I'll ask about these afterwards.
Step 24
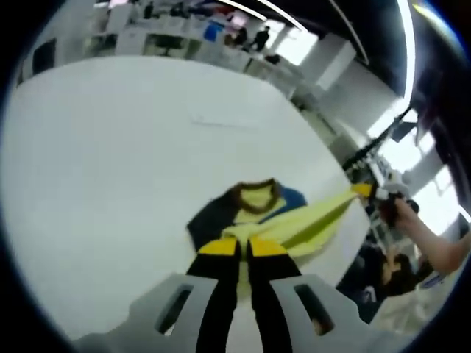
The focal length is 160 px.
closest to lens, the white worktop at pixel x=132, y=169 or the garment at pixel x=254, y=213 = the white worktop
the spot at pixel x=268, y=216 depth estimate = 33.0 centimetres
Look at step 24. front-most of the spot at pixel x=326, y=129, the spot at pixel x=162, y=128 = the spot at pixel x=162, y=128
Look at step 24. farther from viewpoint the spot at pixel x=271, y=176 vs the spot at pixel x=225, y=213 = the spot at pixel x=271, y=176
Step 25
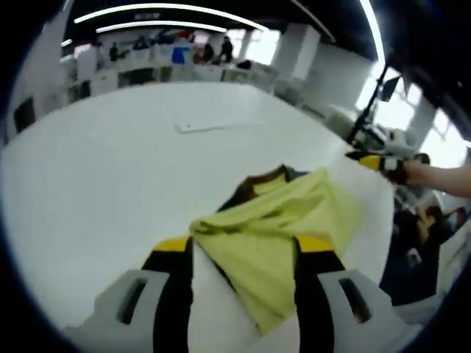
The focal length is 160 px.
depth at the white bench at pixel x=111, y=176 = 21.7 centimetres
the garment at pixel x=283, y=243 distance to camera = 20.4 centimetres
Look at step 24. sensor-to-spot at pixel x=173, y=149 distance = 32.6 centimetres
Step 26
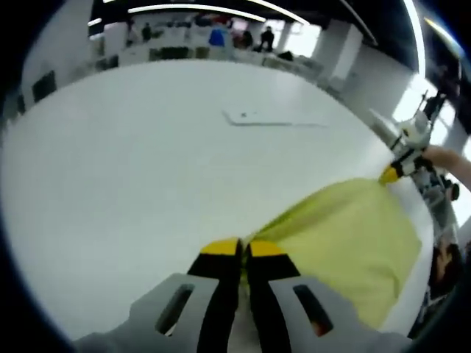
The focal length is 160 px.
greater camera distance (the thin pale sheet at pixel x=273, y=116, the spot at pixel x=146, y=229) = the thin pale sheet at pixel x=273, y=116
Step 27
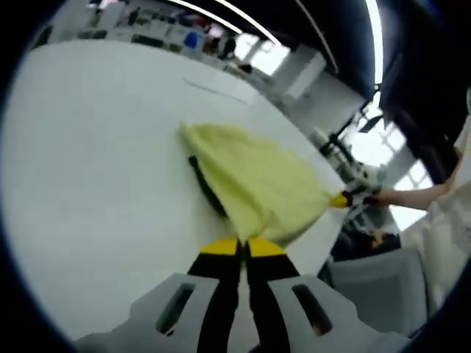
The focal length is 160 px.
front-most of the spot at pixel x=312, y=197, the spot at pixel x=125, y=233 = the spot at pixel x=125, y=233
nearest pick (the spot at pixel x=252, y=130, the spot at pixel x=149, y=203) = the spot at pixel x=149, y=203
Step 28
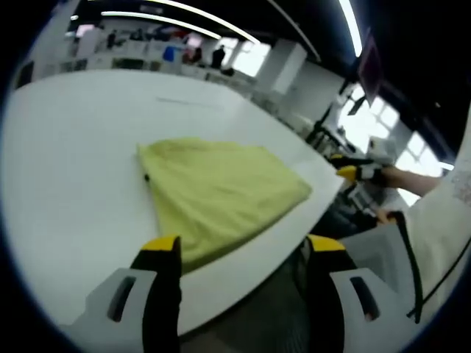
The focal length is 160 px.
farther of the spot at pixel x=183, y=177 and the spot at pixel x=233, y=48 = the spot at pixel x=233, y=48
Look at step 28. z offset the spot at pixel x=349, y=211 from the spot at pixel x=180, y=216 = 87.5 centimetres
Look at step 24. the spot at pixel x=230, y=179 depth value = 35.1 centimetres
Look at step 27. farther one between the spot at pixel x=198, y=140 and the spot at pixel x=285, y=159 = the spot at pixel x=285, y=159
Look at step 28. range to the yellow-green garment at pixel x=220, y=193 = 24.0 centimetres
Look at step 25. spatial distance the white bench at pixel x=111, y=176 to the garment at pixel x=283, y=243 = 31.9 centimetres
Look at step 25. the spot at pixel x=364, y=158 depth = 23.8 centimetres
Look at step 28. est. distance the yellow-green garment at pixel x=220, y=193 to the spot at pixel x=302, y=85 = 564.0 centimetres
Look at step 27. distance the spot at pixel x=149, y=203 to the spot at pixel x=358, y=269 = 29.8 centimetres
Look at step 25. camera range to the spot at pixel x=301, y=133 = 56.7 centimetres
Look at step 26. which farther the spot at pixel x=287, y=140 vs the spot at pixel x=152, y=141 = the spot at pixel x=287, y=140
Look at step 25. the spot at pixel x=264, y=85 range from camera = 214.0 centimetres
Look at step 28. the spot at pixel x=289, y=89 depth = 482.8 centimetres
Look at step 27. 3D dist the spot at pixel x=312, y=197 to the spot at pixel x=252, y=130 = 23.7 centimetres
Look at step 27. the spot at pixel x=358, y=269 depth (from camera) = 15.7 centimetres
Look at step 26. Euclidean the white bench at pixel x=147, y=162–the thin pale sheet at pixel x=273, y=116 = 25.1 centimetres
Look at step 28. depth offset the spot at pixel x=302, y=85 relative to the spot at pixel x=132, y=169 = 430.5 centimetres
